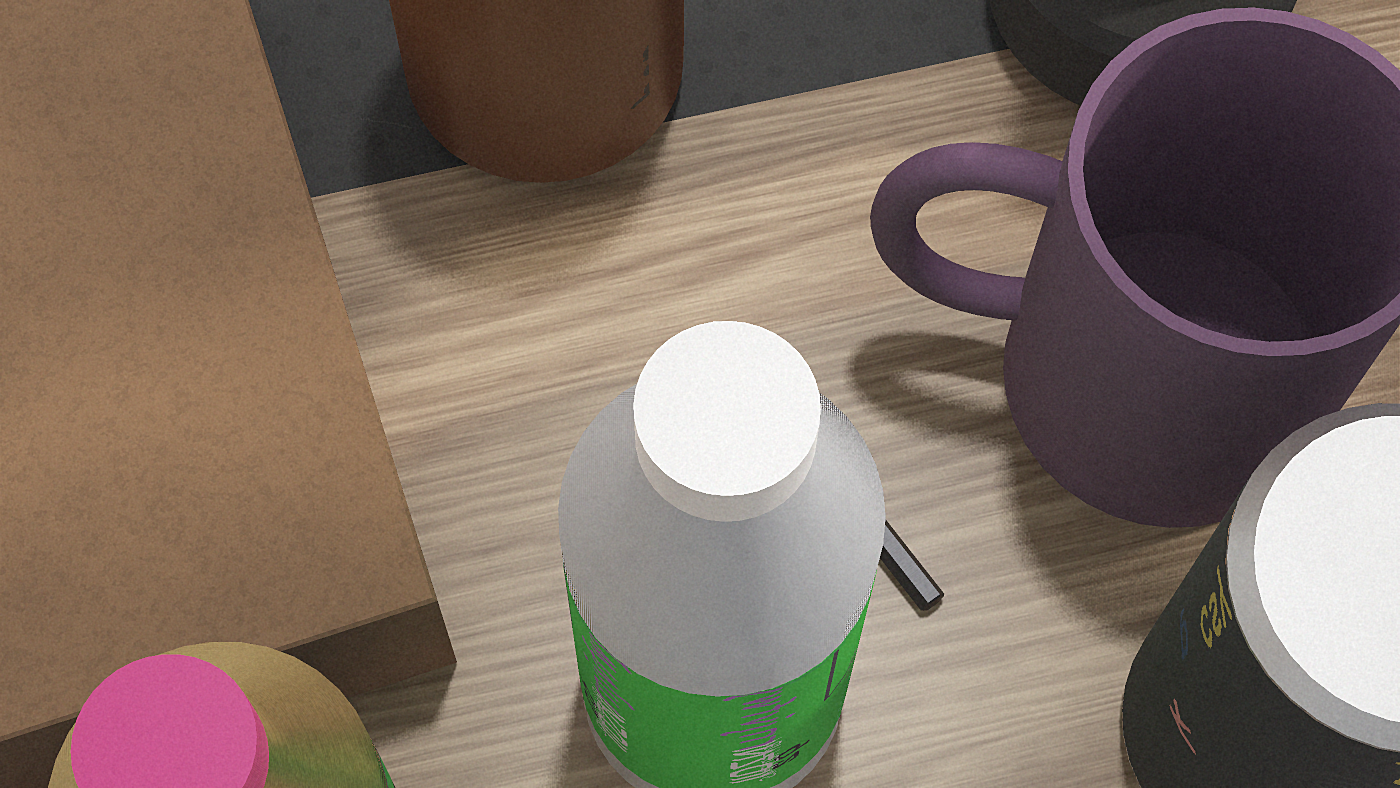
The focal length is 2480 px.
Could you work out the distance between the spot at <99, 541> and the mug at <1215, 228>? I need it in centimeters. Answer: 26.7cm
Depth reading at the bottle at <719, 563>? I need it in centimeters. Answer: 41.6cm
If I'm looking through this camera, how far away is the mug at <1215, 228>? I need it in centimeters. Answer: 58.9cm
